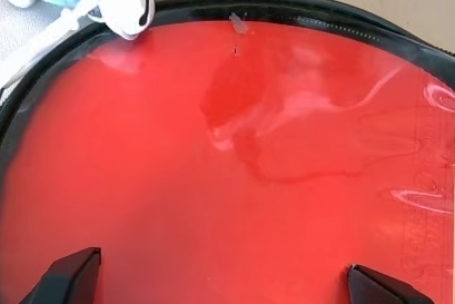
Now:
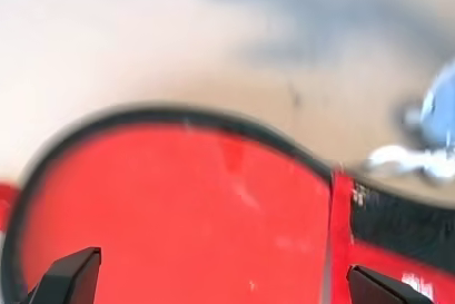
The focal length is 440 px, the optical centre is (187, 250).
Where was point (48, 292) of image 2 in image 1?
on the gripper
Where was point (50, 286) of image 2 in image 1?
on the gripper
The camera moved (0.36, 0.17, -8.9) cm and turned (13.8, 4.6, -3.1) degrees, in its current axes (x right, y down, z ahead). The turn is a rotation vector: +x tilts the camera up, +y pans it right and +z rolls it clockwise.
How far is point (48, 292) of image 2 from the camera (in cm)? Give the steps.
In image 1: it moves with the camera, so can't triangulate
Depth: about 9.6 cm
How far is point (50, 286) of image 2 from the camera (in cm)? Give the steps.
In image 1: it moves with the camera, so can't triangulate
Depth: about 9.7 cm
